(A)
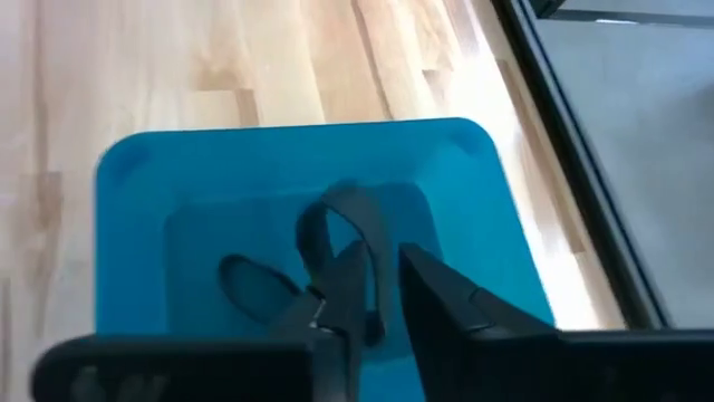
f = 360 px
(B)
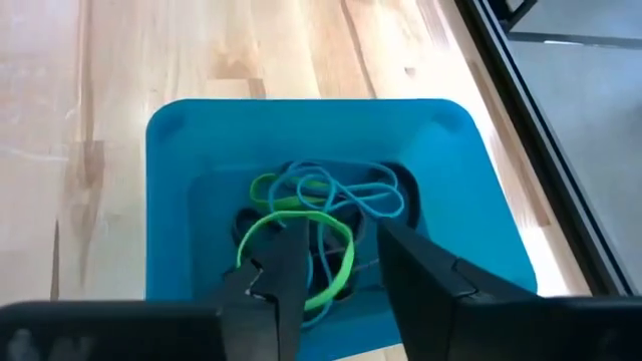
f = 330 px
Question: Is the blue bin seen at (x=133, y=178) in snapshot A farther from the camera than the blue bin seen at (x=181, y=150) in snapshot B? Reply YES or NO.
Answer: NO

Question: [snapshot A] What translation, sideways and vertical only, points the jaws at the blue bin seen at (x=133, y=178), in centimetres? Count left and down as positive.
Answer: +10.7, -0.9

